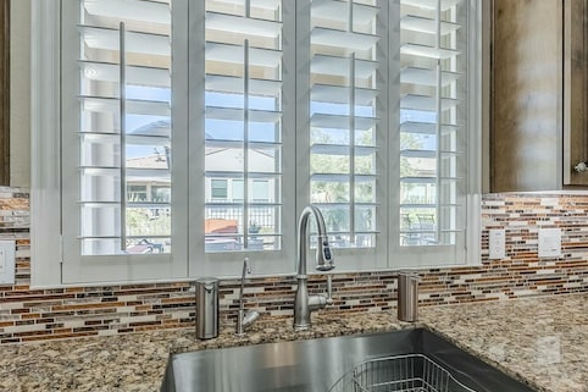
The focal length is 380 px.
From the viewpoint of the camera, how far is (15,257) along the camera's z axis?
1.12m

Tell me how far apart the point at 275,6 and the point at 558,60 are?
3.08 feet

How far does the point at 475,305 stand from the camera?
4.86 ft

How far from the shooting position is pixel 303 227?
1192 mm

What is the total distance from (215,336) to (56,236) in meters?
0.55

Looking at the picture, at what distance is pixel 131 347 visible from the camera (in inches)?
42.5

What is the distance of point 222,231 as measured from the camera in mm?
1249

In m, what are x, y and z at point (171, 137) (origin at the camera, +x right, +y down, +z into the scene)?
(-0.38, -0.18, 1.21)

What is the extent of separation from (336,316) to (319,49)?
946 mm

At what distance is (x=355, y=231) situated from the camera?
134cm

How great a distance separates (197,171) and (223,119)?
0.19 metres

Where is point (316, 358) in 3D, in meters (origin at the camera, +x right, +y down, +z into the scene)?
(0.07, 0.50, 1.16)

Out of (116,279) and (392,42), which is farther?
(392,42)

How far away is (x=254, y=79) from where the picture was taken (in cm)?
126

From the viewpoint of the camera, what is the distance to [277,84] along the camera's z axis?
1.28 m

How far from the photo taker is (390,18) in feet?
4.63

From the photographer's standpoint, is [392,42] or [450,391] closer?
[450,391]

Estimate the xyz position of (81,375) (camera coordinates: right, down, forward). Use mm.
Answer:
(-502, 424, 906)

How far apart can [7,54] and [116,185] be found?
0.47 m

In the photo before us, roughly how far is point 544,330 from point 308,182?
0.89 metres

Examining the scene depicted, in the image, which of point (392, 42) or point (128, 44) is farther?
point (392, 42)
